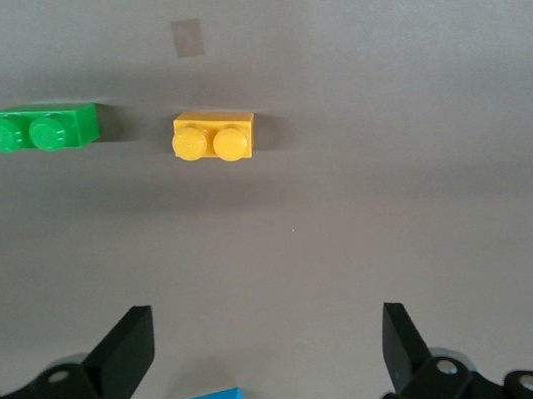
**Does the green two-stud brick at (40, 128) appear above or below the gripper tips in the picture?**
The green two-stud brick at (40, 128) appears above the gripper tips in the picture.

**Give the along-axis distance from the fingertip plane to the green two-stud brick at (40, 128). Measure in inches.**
About 5.1 in along the axis.

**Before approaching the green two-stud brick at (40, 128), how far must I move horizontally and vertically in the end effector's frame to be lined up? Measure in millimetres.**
Go 178 mm to the left and 78 mm up.

